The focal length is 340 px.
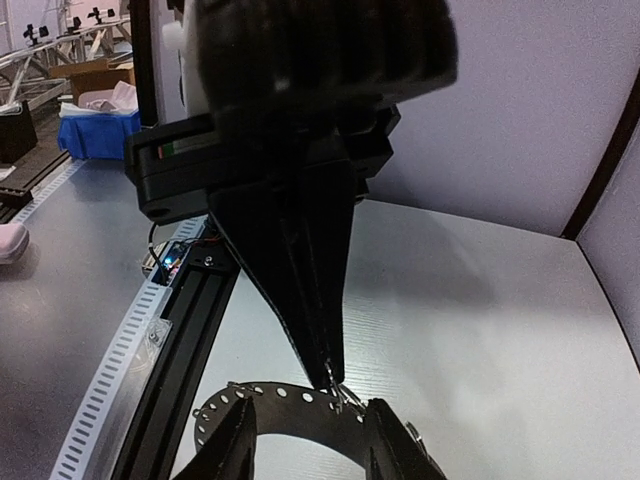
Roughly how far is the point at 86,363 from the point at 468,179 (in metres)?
0.734

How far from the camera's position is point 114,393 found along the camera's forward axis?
0.317m

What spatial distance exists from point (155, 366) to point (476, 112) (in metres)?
0.661

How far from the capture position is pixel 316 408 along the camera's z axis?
122mm

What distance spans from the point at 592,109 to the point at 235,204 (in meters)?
0.771

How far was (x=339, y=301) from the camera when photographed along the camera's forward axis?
0.380 ft

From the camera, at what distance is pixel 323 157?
108mm

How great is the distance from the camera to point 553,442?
30.3 centimetres

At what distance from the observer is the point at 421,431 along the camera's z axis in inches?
12.83

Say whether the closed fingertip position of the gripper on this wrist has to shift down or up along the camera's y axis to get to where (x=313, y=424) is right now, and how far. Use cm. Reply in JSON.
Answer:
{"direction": "down", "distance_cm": 2.1}

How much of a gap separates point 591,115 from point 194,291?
814 millimetres

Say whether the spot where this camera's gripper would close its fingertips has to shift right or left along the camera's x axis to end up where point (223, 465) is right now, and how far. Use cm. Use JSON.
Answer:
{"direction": "left", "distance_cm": 1.9}

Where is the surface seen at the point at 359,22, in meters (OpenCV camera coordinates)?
(0.006, -0.027, 0.036)

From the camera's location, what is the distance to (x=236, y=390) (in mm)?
141

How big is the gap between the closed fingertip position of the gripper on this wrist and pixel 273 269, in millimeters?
47

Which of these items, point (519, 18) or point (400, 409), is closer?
point (400, 409)

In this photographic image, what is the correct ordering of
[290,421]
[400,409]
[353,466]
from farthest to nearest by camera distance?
1. [400,409]
2. [353,466]
3. [290,421]

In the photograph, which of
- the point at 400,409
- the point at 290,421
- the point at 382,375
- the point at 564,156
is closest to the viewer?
the point at 290,421

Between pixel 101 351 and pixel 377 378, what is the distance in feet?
1.107

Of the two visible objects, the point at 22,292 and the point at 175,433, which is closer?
the point at 175,433

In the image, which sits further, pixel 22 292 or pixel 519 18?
pixel 519 18

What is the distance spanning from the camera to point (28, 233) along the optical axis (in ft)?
1.472

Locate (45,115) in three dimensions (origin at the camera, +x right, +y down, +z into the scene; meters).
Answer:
(-2.848, -1.350, 2.742)

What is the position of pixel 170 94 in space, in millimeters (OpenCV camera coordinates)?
(-287, -300, 618)

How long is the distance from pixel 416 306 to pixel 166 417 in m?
0.352

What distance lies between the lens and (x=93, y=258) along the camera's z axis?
0.463 m

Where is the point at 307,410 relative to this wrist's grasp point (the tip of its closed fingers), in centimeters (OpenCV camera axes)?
(-0.2, 1.5, 3.0)
